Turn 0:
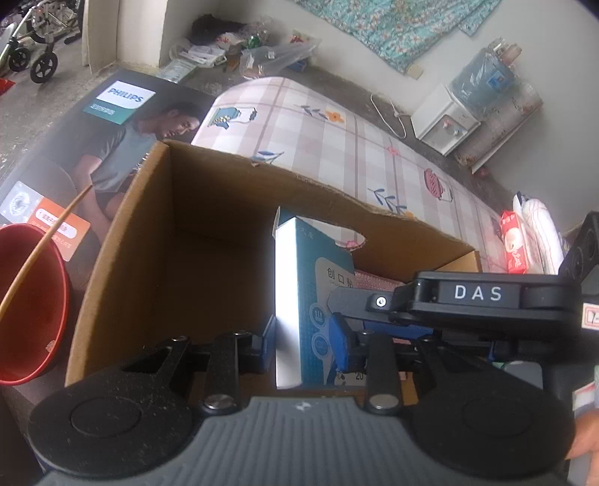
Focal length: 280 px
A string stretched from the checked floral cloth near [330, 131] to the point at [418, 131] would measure 139.6 cm.
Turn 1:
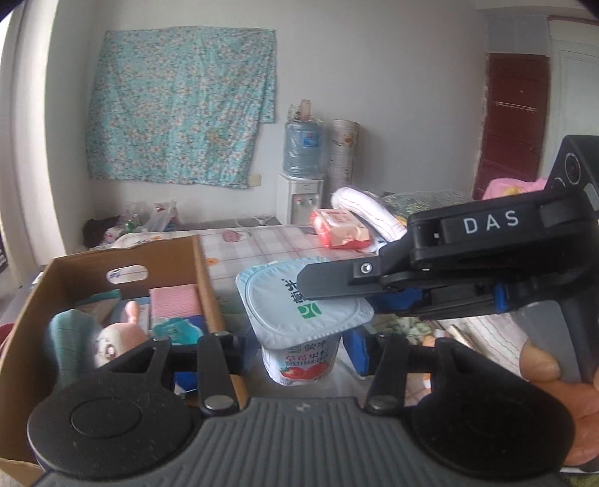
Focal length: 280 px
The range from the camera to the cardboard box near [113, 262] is 40.0 cm.
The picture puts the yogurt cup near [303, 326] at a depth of 12.9 cm.
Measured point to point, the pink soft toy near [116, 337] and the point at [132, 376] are 27.1 cm apart.
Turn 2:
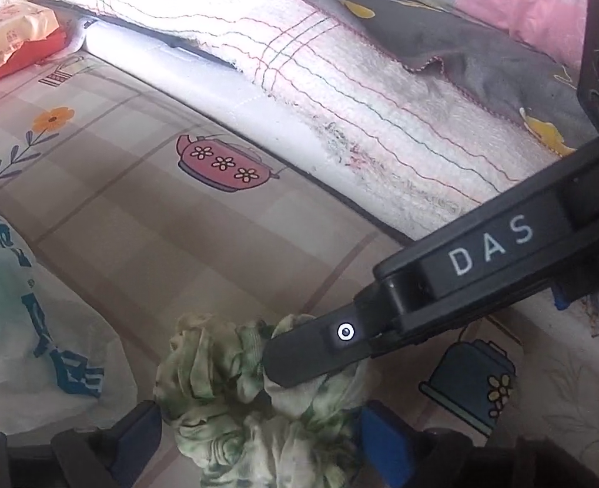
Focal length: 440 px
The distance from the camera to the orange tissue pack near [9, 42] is 34.8 cm.
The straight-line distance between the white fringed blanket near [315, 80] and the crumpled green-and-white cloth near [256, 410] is 21.2 cm.
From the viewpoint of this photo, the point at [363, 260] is 21.8 cm away.
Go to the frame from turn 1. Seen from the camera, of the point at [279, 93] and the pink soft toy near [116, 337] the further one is the point at [279, 93].
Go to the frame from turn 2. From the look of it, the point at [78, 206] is 23.4 cm from the camera.
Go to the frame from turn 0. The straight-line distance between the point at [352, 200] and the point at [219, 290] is 13.7 cm.
